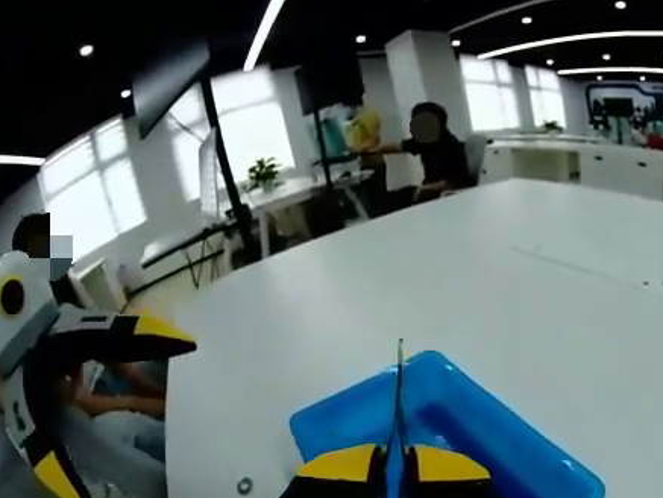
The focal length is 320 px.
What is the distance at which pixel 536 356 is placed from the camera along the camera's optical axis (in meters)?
0.24

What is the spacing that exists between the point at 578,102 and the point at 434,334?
7489 mm

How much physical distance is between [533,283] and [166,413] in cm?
49.9

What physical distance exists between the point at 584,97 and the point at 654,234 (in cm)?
727.6

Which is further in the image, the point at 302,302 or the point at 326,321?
the point at 302,302

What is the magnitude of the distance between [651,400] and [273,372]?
15.04 inches

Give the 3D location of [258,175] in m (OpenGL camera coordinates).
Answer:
(-0.742, 0.740, -3.114)

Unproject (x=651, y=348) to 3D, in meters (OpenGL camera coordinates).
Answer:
(0.306, -0.087, -0.182)

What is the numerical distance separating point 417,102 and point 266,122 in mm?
2021

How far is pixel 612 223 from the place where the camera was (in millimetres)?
474

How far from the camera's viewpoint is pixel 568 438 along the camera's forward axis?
0.504ft

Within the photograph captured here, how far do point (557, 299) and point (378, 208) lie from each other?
2165 millimetres

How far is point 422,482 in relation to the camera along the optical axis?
67 millimetres

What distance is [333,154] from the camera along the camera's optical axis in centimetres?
190.5

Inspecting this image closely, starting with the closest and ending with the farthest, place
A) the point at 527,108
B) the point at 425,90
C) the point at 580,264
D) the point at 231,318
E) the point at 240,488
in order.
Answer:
the point at 240,488 < the point at 580,264 < the point at 231,318 < the point at 425,90 < the point at 527,108

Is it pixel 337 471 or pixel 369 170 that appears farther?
pixel 369 170

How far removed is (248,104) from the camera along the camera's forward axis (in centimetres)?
403.8

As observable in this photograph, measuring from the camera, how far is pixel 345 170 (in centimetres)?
241.7

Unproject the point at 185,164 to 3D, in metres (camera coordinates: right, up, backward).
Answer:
(-1.987, 1.162, -3.926)

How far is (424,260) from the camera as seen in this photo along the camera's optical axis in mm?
526

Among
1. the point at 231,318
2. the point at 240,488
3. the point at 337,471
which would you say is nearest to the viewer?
the point at 337,471

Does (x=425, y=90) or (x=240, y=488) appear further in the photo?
(x=425, y=90)

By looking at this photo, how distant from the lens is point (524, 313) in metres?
0.31
